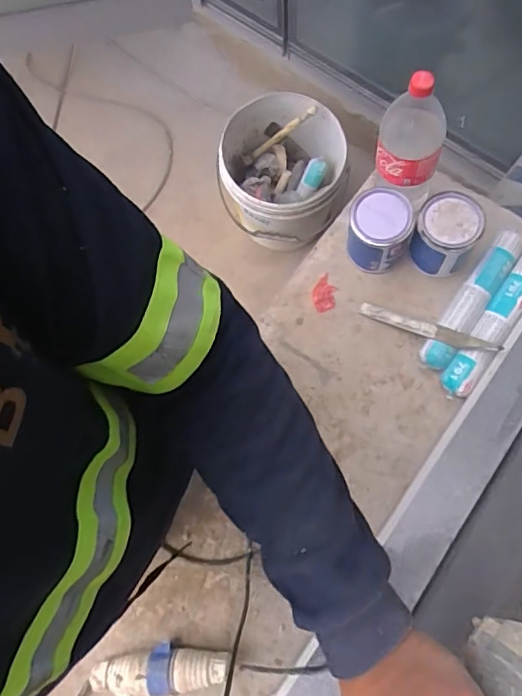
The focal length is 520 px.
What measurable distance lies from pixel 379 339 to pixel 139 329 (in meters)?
0.651

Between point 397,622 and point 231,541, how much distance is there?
0.509 m

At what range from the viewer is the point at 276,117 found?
1296 millimetres

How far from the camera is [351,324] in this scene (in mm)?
886

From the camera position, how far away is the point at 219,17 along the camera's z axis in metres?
1.426

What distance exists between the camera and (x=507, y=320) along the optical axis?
0.807 m

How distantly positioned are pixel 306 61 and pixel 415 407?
3.282ft

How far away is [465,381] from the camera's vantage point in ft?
2.599

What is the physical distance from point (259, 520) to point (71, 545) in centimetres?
11.3

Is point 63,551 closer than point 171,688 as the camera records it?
Yes

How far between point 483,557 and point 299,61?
1.246 m

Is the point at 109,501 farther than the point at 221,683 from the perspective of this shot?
No

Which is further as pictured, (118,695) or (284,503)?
(118,695)

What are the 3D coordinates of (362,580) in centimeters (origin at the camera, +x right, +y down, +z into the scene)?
(6.6, 14.7, 34.8)

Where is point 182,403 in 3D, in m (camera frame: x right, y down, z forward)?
(-0.048, 0.033, 0.332)

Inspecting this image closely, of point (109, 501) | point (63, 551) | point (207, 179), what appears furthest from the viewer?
point (207, 179)

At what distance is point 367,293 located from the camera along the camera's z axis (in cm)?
89.5

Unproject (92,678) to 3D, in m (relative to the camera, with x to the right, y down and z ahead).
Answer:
(-0.231, 0.452, 0.780)

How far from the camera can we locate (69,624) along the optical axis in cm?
30.6

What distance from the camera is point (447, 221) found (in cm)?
77.4

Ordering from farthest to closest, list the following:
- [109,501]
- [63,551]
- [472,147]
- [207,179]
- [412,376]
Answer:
[207,179]
[472,147]
[412,376]
[109,501]
[63,551]

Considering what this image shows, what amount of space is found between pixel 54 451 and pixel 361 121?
1.362 meters

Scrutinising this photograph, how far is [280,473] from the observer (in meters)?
0.337
